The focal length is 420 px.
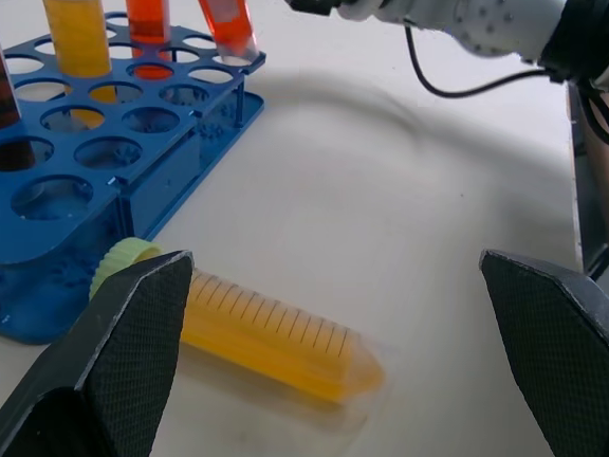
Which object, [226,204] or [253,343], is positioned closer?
[253,343]

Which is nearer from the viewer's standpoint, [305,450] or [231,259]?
[305,450]

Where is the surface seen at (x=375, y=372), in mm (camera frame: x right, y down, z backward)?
(28, 57, -164)

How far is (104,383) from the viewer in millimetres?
59

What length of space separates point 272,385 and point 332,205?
0.390ft

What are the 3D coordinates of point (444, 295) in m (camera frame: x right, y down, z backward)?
(0.069, 0.033, -0.208)

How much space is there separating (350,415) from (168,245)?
118 millimetres

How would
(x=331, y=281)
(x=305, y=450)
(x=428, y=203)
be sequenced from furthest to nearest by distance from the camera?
(x=428, y=203) → (x=331, y=281) → (x=305, y=450)

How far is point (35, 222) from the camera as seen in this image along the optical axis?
5.78 inches

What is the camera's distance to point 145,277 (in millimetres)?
76

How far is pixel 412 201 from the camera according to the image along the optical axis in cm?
26.2

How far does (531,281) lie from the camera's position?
3.17 inches

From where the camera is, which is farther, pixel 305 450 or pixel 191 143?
pixel 191 143

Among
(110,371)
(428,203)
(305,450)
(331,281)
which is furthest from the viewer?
(428,203)

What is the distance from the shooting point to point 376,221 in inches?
9.55

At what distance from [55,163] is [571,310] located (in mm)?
185

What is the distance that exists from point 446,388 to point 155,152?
0.16m

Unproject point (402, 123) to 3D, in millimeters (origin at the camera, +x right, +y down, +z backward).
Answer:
(79, -86, -340)

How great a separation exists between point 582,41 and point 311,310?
9.42 inches

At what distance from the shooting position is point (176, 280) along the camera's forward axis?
0.09m

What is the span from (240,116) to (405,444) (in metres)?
0.23

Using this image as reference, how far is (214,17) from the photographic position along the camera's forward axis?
0.26m

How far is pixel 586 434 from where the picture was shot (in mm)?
64
